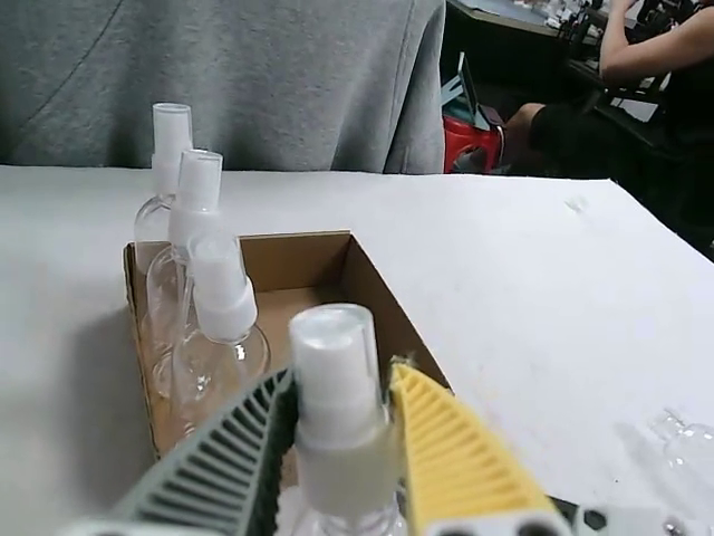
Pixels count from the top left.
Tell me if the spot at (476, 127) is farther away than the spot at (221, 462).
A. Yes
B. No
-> A
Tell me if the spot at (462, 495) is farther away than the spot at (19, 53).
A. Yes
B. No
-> B
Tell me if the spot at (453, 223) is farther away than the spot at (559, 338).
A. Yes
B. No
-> A
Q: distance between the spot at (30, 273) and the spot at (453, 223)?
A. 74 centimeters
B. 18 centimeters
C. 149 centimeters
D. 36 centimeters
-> D
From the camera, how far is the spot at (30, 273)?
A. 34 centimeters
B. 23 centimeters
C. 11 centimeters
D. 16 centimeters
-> A
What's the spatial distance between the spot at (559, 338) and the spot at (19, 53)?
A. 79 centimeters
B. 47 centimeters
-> B
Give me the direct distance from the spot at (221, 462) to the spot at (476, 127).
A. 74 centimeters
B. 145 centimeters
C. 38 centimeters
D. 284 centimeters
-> B
